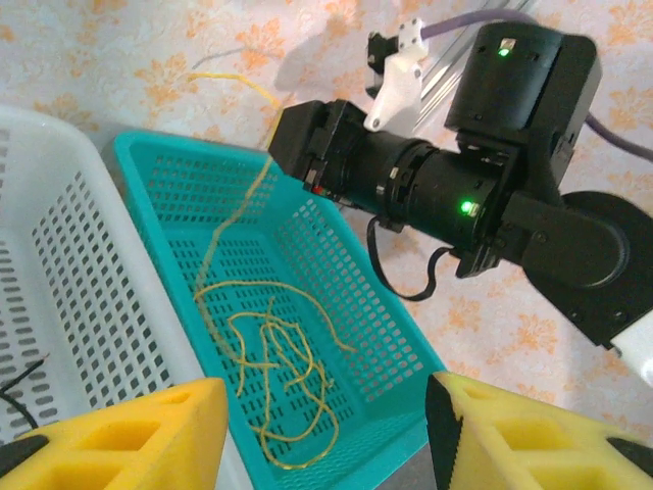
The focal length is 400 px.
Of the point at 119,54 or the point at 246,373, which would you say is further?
the point at 246,373

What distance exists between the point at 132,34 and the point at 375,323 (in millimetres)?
361

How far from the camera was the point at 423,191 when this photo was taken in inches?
9.43

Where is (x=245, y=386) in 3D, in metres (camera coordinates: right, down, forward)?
(-0.073, 0.134, 0.382)

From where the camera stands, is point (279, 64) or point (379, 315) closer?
point (279, 64)

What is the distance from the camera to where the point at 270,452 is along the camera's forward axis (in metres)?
0.355

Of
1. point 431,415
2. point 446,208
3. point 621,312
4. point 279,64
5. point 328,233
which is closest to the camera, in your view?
point 431,415

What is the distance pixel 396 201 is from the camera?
25.4 cm

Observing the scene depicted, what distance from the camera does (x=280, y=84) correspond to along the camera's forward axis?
43.3 cm

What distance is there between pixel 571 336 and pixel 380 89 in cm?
40.1

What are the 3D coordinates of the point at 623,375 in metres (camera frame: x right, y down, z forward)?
(0.348, 0.149, 0.458)

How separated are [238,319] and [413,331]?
0.191 m

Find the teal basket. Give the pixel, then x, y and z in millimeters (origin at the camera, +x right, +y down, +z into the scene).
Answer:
[407, 338], at (94, 101, 438)

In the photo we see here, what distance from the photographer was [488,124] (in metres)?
0.215

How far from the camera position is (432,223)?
0.782ft

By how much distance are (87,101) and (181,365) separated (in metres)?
0.238

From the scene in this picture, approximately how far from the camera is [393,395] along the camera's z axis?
0.437m

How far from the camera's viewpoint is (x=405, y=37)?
0.273m
